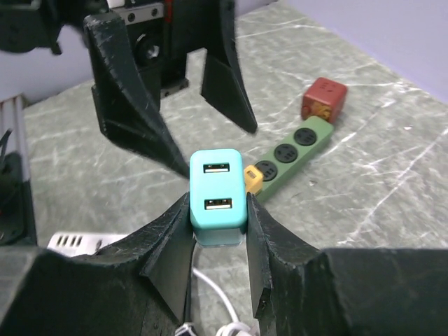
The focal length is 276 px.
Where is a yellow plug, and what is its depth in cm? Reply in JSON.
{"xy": [253, 178], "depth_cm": 35.1}
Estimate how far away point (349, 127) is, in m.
0.47
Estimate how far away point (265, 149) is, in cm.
46.9
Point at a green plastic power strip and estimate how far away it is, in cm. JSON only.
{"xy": [294, 150], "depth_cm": 42.0}
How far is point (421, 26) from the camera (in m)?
0.46
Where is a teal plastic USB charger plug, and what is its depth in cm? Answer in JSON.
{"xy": [217, 183], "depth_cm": 12.7}
